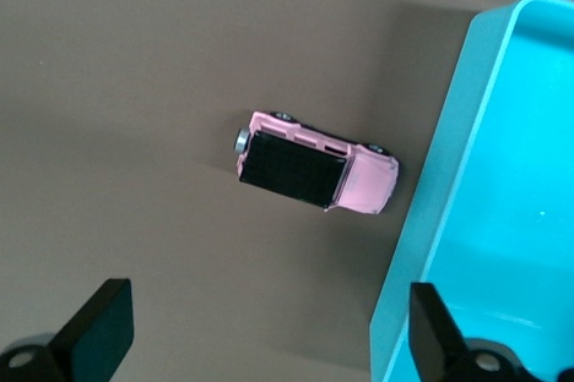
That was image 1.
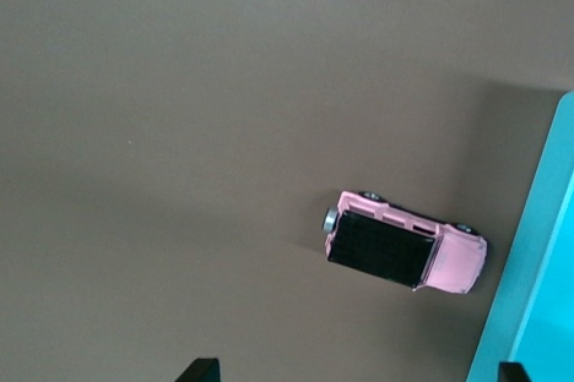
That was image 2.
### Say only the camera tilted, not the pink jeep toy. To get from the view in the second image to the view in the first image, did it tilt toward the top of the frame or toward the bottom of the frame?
toward the bottom of the frame

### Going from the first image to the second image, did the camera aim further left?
yes

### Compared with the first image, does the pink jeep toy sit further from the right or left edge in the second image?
left

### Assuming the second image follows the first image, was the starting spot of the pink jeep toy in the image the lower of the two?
no

